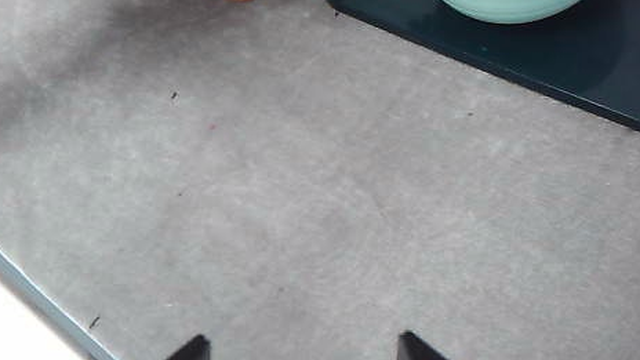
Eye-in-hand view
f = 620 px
Splitting the photo down the middle, which half would be safe to throw away if the part of the dark tray @ 637,55 is needed, left or right?
Left
Where would you grab the dark tray @ 637,55, its left or right side, to pull it in toward the middle of the image?
Left
